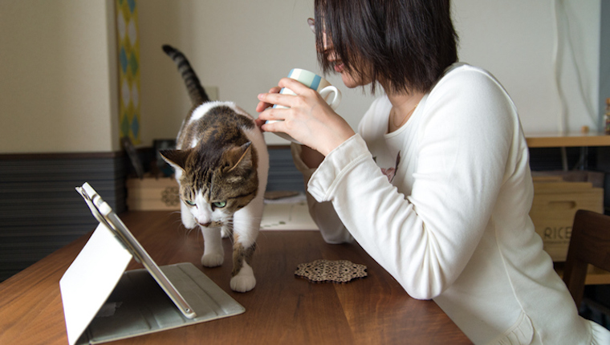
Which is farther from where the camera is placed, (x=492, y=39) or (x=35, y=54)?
(x=492, y=39)

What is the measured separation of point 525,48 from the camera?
1733mm

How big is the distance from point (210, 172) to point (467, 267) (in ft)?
1.68

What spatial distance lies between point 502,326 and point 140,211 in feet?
4.08

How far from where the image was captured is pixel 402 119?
90 cm

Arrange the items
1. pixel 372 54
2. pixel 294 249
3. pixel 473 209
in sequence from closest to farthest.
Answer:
pixel 473 209 < pixel 372 54 < pixel 294 249

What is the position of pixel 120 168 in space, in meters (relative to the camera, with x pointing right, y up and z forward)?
(-0.68, 0.01, 1.41)

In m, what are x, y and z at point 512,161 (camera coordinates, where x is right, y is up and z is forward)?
(0.36, 0.02, 0.66)

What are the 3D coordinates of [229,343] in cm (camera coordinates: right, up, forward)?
(-10, -22, 50)

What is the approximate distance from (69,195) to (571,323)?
145 centimetres

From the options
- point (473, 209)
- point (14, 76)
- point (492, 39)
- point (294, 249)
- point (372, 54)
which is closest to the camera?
point (473, 209)

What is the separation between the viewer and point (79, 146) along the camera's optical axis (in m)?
1.32

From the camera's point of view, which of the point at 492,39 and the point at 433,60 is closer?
the point at 433,60

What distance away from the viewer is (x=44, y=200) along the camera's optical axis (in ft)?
4.26

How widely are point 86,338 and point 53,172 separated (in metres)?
0.99

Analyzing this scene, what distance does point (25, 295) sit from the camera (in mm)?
652

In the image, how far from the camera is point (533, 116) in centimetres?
177

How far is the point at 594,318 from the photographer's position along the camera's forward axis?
172 centimetres

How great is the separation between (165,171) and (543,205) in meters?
1.48

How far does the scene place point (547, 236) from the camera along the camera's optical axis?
4.72 feet

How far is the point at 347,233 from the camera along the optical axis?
1.00 metres

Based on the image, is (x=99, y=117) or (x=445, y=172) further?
(x=99, y=117)

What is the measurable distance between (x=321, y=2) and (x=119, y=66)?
98 centimetres
